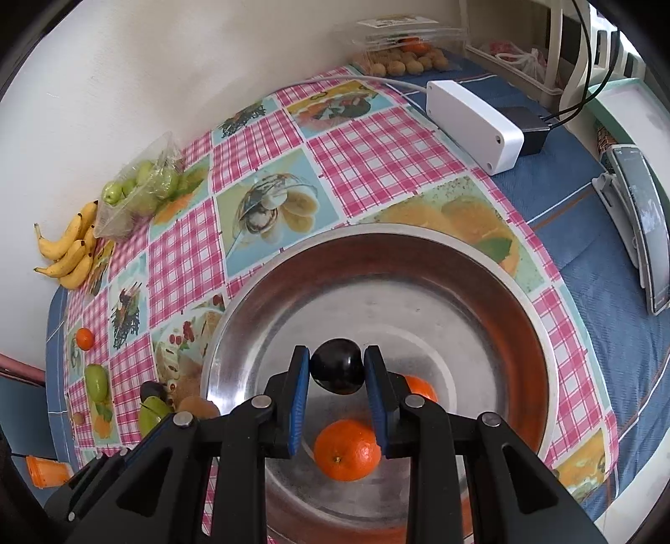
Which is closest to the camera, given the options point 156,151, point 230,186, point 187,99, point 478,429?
point 478,429

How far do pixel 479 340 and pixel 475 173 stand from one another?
0.488 feet

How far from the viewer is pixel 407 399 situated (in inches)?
3.14

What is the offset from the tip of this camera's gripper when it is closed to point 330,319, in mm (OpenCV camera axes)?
(-3, -13, 54)

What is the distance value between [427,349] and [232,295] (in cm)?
16.5

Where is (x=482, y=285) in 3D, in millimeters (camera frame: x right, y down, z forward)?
(92, -1, 139)

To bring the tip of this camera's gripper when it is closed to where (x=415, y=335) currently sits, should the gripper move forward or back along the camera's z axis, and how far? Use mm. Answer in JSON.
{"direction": "forward", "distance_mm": 35}

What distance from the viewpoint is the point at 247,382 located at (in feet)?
0.59

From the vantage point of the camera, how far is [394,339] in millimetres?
168

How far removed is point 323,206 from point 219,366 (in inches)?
6.19

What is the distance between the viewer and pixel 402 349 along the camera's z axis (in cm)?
16.4

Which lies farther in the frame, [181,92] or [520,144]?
[181,92]

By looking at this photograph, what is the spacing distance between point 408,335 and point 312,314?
0.231 feet

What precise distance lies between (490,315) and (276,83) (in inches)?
17.57

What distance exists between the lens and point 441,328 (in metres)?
0.16

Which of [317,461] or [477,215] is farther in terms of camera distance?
[477,215]

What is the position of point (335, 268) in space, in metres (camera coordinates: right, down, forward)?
(0.001, -0.014, 0.182)

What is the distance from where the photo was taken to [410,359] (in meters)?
0.16

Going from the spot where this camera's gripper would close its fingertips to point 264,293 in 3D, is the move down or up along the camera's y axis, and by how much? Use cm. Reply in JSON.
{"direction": "up", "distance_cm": 3.2}

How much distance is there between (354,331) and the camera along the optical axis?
177mm

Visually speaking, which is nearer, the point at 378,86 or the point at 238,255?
the point at 238,255

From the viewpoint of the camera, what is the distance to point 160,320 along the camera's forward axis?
23.4 cm

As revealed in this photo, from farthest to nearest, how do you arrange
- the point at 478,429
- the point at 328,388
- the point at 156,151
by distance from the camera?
1. the point at 156,151
2. the point at 328,388
3. the point at 478,429

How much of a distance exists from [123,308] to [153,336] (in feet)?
0.33

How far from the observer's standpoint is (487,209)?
0.18m

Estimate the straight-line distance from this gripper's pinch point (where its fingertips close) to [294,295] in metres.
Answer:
0.07

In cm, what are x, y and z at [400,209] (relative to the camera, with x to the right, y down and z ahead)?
(5.5, -6.4, 19.7)
